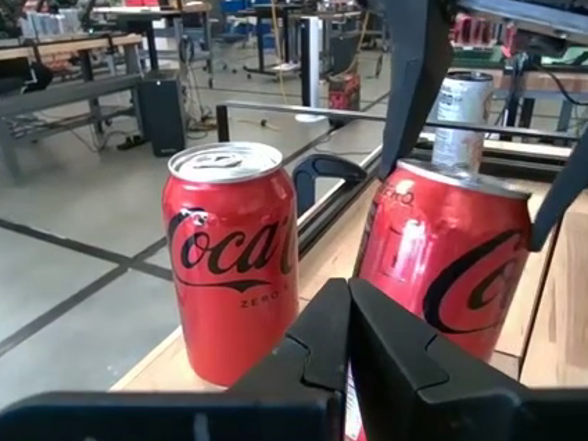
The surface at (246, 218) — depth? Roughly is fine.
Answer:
Approx. 0.2 meters
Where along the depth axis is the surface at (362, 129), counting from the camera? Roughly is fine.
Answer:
Approx. 3.9 meters
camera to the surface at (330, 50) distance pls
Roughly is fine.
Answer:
Approx. 5.1 meters
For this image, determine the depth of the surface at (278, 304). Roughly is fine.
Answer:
Approx. 0.2 meters
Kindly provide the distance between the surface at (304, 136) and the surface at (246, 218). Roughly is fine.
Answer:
Approx. 3.6 meters
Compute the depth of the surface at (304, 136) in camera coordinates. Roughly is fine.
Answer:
Approx. 3.8 meters
